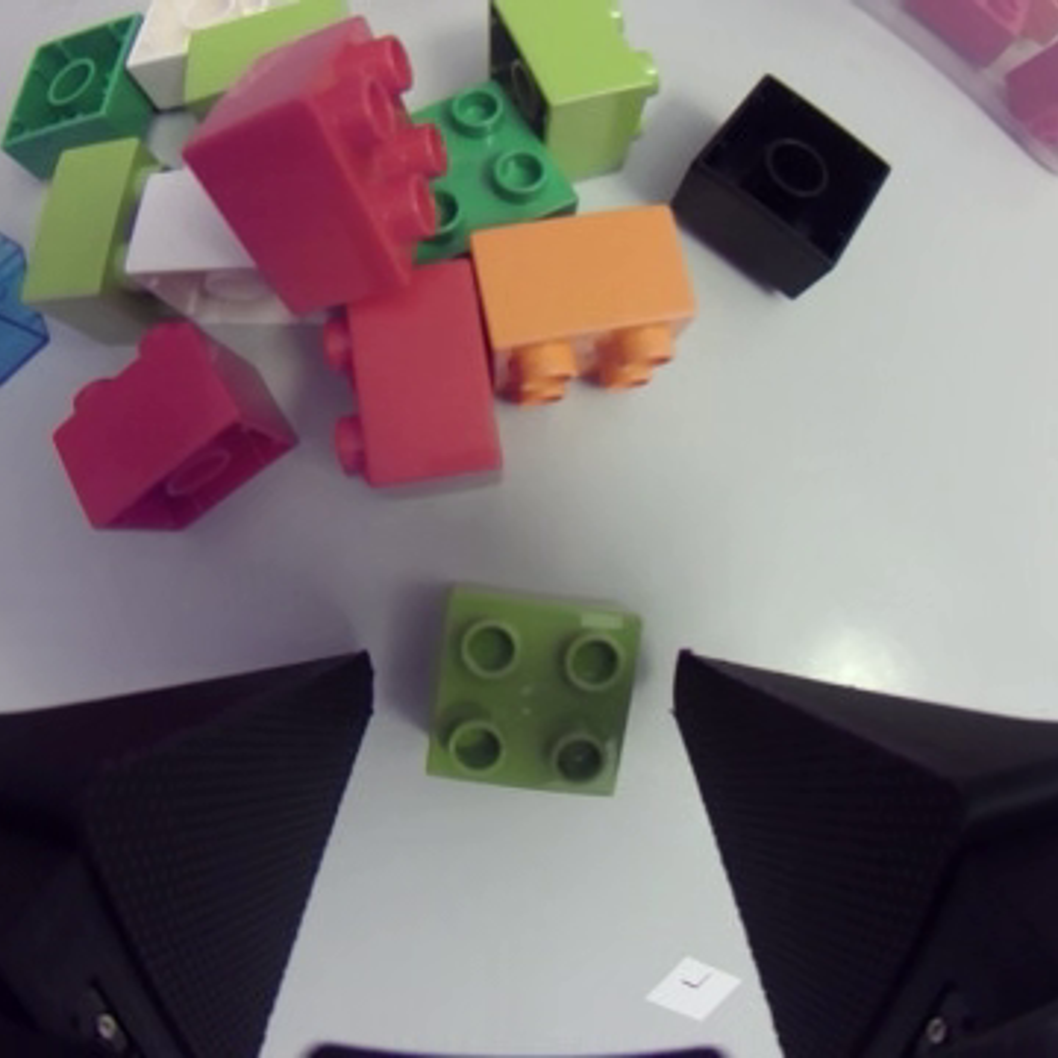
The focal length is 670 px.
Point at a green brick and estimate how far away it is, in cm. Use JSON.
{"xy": [536, 686], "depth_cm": 10.2}
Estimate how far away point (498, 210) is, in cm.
10.7
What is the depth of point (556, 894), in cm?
11.9
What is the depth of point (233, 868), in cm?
6.3
